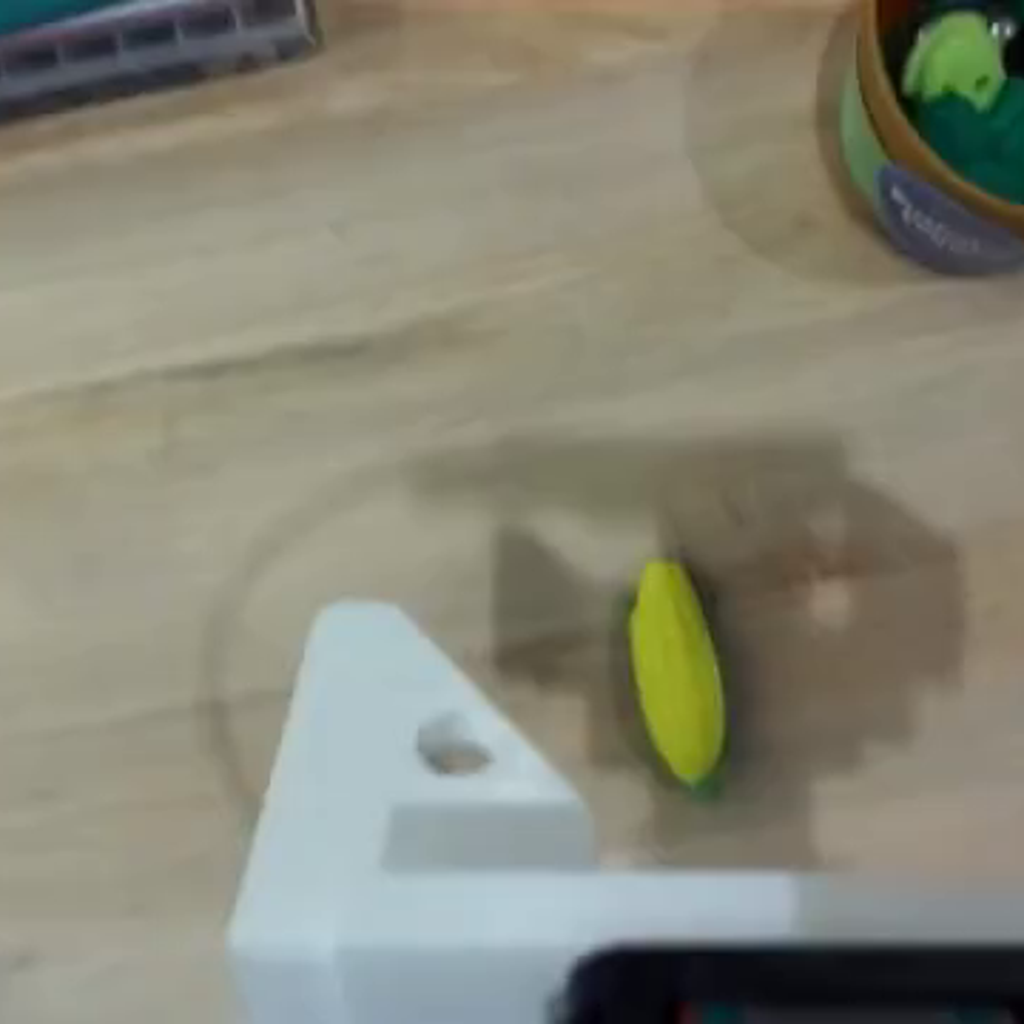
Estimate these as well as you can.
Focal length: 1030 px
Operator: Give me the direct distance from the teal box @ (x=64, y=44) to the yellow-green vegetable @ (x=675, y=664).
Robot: About 357 mm
